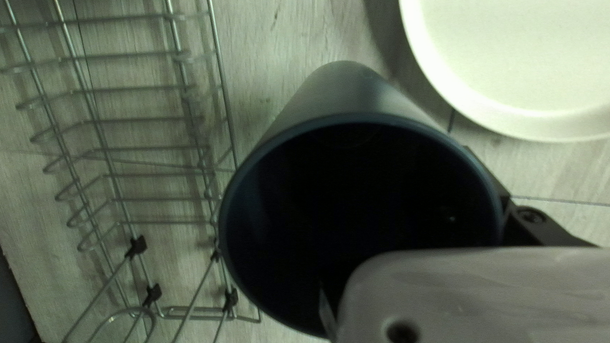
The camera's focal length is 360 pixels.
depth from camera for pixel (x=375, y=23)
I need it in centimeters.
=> about 26 centimeters
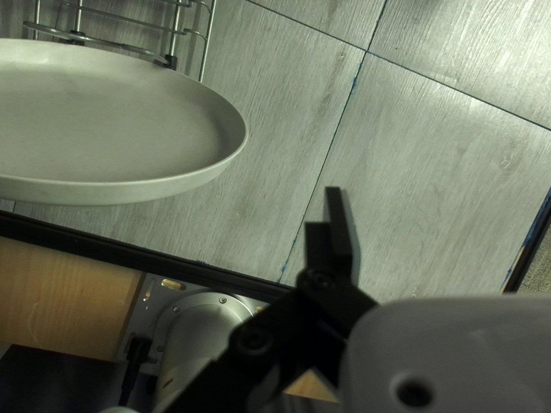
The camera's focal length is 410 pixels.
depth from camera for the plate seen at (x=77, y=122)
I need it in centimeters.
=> about 34 centimeters
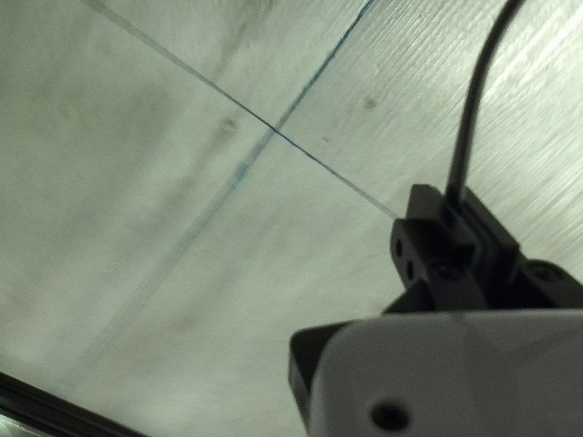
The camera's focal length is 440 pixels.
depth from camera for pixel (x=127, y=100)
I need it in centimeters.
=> about 27 centimeters
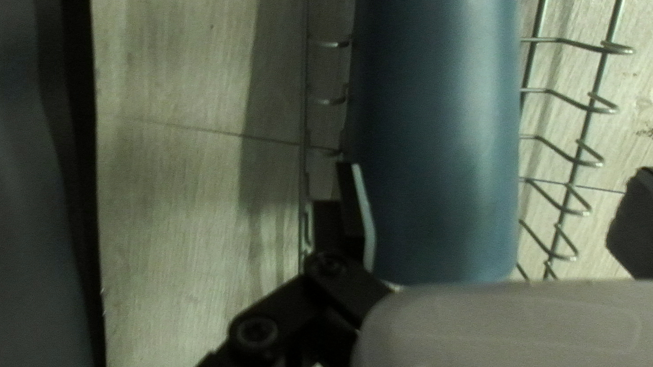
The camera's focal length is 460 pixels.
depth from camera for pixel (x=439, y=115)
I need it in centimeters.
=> about 19 centimeters
